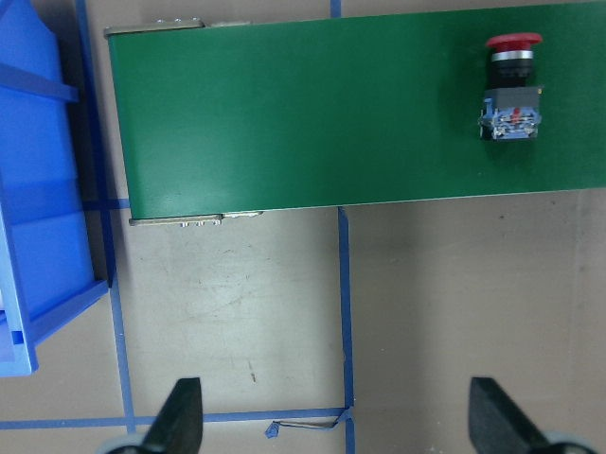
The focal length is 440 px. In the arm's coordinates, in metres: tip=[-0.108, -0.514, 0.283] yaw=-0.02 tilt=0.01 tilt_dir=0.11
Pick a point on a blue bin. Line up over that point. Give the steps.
Blue bin: at (49, 286)
Spot straight below the gripper: (318, 252)
Error right in the image ~ -0.229 m
Error up in the image ~ -0.010 m
Image right, in the arm's axes = (cos(yaw), sin(yaw)) = (cos(-0.02), sin(-0.02)) = (1.000, -0.020)
Image up, in the arm's axes = (-sin(yaw), cos(yaw)) = (0.020, 1.000)
Move = error right * image right + error up * image up = -0.229 * (1.000, -0.020) + (-0.010) * (0.020, 1.000) = (-0.229, -0.005) m
Goal = tip + move = (-0.108, -0.514) + (-0.229, -0.005) = (-0.337, -0.519) m
Distance to move = sqrt((-0.229)**2 + (-0.005)**2) = 0.229 m
Lined up already (within 0.02 m)? 0.229 >= 0.02, so no
